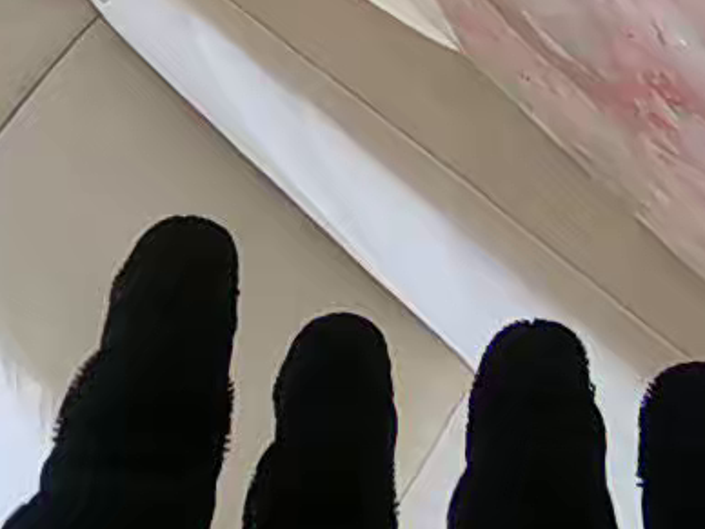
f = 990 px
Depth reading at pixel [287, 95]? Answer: 612mm.
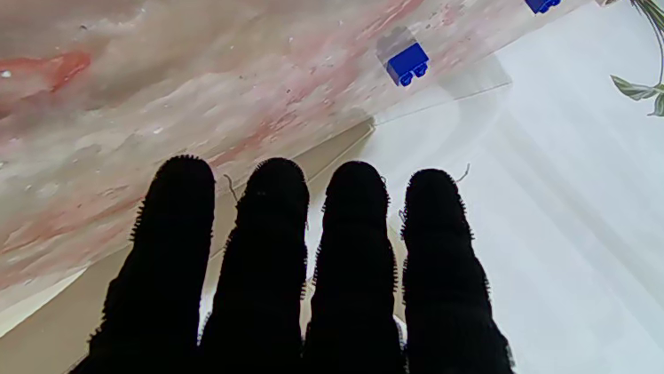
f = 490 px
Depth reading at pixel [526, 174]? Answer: 691mm.
